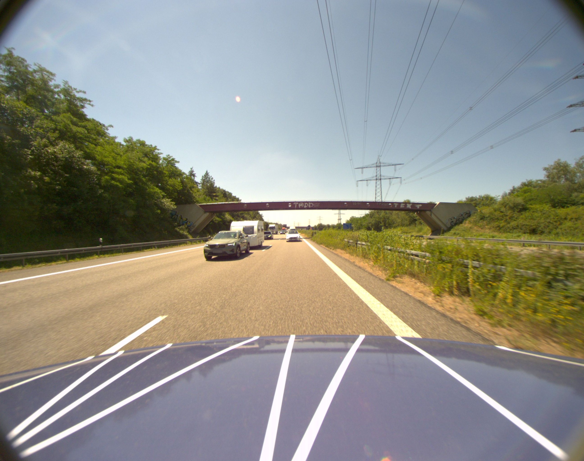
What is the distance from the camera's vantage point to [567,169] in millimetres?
46288

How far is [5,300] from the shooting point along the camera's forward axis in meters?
5.54

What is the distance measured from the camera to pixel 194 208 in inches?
1439

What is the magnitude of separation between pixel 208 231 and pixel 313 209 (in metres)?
22.9

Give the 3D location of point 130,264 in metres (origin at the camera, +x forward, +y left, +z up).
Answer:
(11.31, 8.98, -1.75)

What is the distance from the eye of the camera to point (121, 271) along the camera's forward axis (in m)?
9.33

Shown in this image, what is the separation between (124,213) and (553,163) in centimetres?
7919

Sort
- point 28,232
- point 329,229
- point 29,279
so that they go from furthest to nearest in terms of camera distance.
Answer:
point 329,229, point 28,232, point 29,279

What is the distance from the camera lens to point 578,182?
42338 millimetres

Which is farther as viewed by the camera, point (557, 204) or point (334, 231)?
point (557, 204)

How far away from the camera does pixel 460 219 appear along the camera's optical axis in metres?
35.8

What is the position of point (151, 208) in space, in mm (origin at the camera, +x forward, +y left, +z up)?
(24632, 16991, 2966)

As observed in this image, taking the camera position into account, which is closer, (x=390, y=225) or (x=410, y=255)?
(x=410, y=255)

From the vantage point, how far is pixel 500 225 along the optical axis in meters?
30.8

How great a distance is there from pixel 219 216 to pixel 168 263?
4167 centimetres

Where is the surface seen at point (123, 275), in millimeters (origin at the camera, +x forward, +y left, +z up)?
(8459, 7002, -1748)

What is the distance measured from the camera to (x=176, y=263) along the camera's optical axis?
11.1 metres

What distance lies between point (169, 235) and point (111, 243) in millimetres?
10663

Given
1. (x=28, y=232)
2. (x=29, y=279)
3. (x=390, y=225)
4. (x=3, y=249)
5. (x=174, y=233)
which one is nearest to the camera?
(x=29, y=279)

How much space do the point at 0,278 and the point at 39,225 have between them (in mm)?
11711

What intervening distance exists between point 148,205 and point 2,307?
960 inches

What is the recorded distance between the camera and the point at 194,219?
3659 centimetres

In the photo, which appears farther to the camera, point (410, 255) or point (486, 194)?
point (486, 194)
